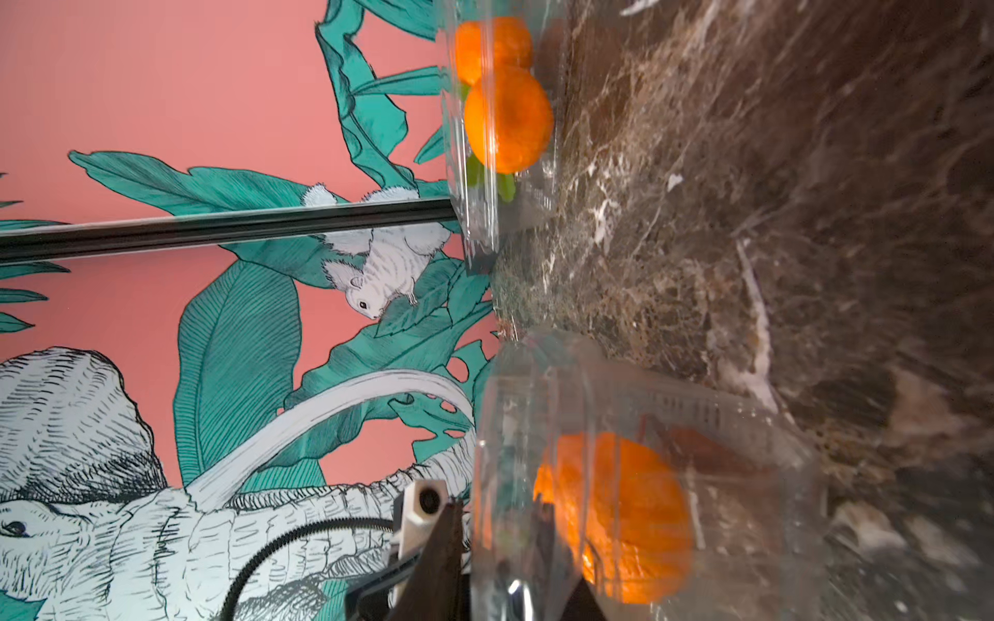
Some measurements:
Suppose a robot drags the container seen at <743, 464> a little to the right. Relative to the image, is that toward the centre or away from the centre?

away from the centre

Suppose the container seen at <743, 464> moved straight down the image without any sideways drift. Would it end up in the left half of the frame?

no

